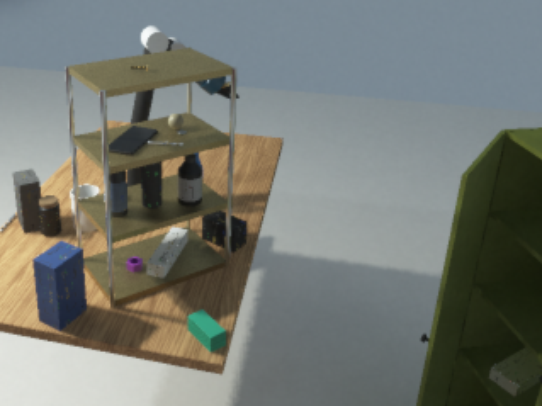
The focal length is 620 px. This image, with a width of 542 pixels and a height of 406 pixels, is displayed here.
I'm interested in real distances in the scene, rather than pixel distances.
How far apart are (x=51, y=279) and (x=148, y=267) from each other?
298 millimetres

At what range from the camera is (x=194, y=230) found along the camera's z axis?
72.88 inches

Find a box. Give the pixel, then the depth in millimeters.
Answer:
(167, 252), 1644 millimeters

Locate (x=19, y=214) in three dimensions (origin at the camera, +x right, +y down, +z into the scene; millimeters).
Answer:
(-749, 41, 1775)

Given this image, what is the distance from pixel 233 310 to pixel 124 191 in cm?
39.3

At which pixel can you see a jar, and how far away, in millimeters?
(50, 216), 1716 millimeters

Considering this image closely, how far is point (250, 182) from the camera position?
214.4 centimetres

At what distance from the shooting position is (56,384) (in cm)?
252.9

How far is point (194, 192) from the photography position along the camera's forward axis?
155.9 cm

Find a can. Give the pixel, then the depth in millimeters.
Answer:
(152,186), 1514 millimeters

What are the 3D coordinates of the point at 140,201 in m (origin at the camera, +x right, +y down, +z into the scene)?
(-0.340, -0.002, 1.579)

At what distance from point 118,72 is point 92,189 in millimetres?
553

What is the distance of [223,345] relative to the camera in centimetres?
143.7

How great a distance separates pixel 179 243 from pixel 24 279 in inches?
16.41

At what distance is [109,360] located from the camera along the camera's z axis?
2673 millimetres

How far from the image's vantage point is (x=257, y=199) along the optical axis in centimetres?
204.3

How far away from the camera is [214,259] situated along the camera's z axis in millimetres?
1702
